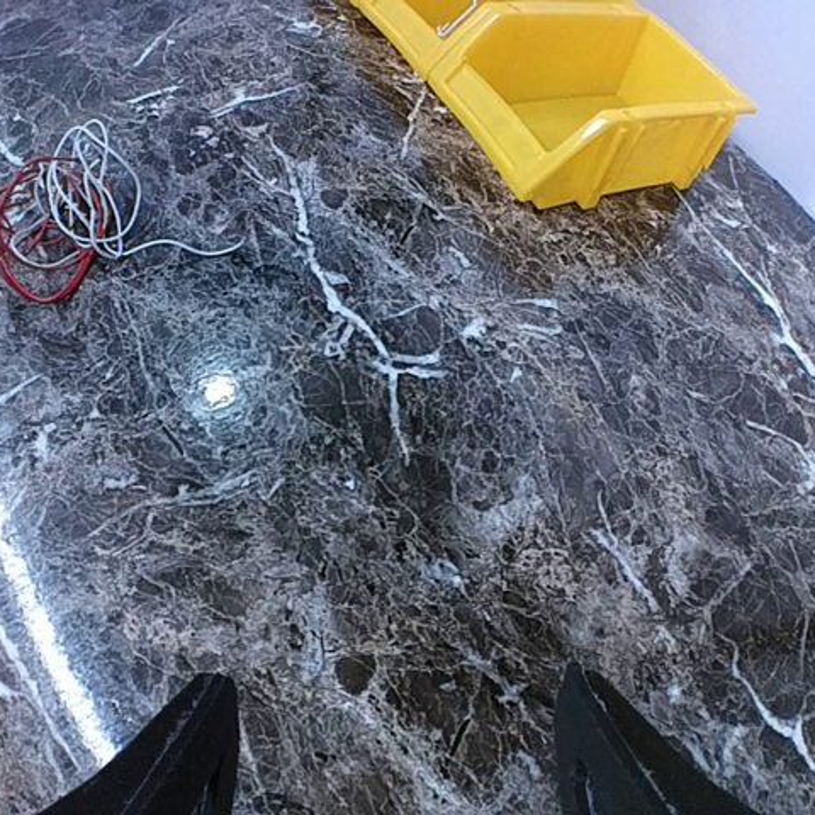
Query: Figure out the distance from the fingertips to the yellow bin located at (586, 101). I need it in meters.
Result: 0.430
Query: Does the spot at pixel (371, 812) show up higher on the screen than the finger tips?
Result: no
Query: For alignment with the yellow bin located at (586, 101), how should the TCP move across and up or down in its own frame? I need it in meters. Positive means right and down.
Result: 0.143, -0.132
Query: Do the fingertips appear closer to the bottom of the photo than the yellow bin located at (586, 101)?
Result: yes
